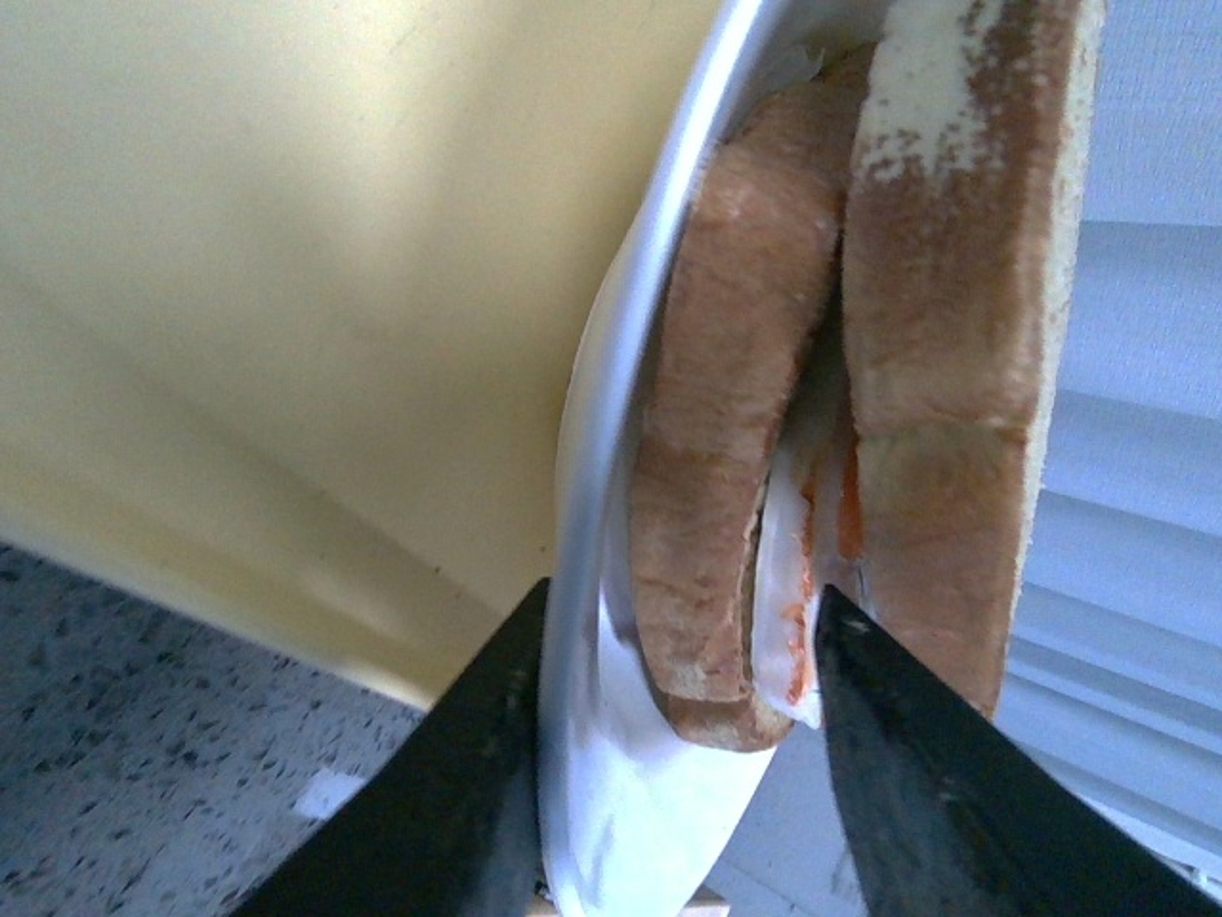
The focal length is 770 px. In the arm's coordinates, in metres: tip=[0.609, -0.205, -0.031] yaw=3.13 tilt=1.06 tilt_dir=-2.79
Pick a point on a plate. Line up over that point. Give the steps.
Plate: at (608, 438)
Going straight down, the gripper lands at: (656, 625)
Gap right in the image ≈ -0.022 m
Gap up in the image ≈ 0.029 m
Image right, in the arm's axes = (cos(yaw), sin(yaw)) = (cos(3.13), sin(3.13)) = (-1.000, 0.012)
Image up, in the arm's axes = (-sin(yaw), cos(yaw)) = (-0.012, -1.000)
Move = gap right × image right + gap up × image up = -0.022 × (-1.000, 0.012) + 0.029 × (-0.012, -1.000) = (0.022, -0.029) m
Goal = tip + move = (0.609, -0.205) + (0.022, -0.029) = (0.631, -0.234) m
Length of the move = √(0.022² + (-0.029)²) = 0.036 m
Lined up before the move (within 0.02 m)? 0.036 ≥ 0.02, so no
